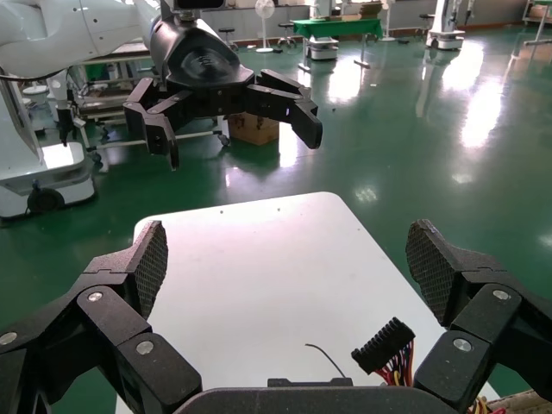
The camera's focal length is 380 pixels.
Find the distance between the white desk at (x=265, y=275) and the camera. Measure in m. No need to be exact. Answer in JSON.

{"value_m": 0.8}

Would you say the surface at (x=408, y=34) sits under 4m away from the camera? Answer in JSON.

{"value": false}

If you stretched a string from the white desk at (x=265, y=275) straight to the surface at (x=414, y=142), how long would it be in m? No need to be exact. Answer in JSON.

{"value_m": 2.6}

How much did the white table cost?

I can't tell what the table cost from a photo.

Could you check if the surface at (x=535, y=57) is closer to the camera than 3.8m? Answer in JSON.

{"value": false}

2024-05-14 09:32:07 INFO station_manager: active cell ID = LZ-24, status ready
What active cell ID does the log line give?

LZ-24

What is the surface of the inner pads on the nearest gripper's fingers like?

The pads have a fine, bumpy grid-like texture.

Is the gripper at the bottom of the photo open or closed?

It is open.

